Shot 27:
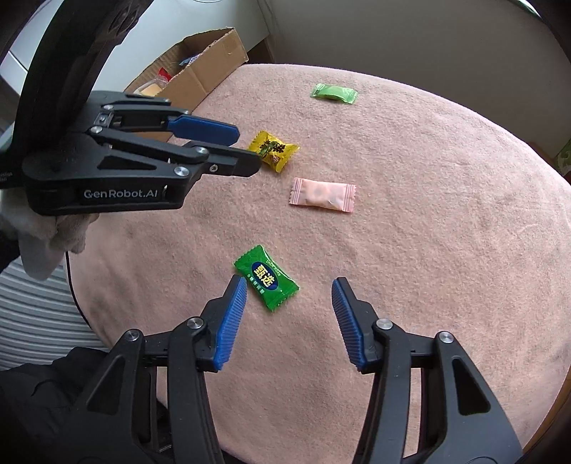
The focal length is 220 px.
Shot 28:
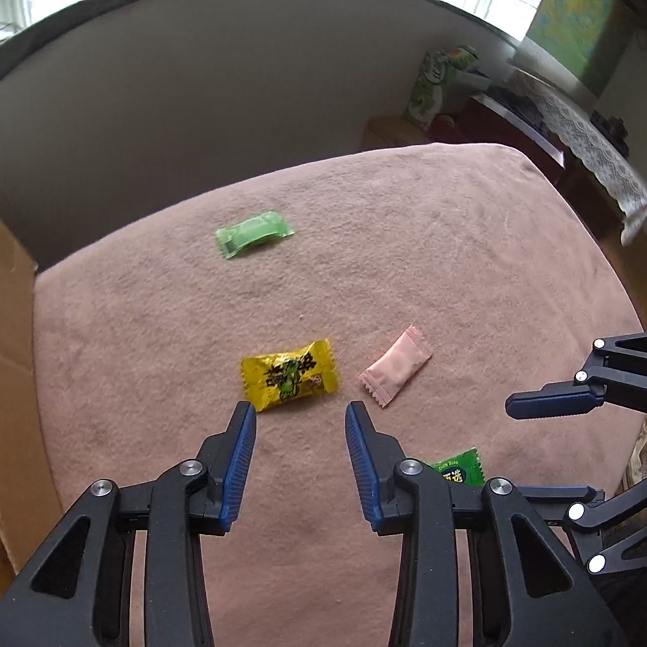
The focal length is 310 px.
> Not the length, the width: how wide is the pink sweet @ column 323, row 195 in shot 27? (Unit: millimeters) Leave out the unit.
21
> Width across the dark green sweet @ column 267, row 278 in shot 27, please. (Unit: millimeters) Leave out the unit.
23
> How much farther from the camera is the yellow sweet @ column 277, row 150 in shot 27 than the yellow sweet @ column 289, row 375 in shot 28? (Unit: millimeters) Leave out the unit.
27
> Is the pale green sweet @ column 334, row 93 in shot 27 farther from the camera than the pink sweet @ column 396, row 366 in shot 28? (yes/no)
yes
